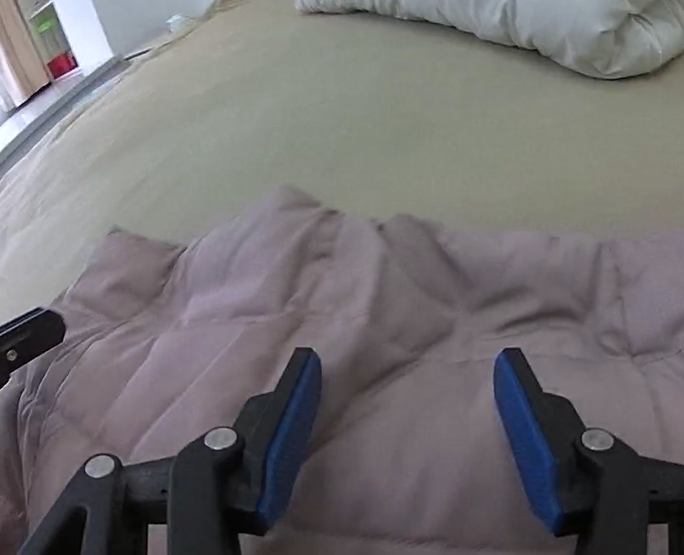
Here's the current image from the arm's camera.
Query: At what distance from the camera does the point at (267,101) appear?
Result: approximately 55.5 centimetres
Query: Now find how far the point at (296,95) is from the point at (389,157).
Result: approximately 23.5 centimetres
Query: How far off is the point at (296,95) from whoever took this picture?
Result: approximately 54.5 centimetres
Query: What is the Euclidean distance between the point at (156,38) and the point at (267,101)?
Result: approximately 143.9 centimetres
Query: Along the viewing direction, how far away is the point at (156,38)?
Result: approximately 153.2 centimetres
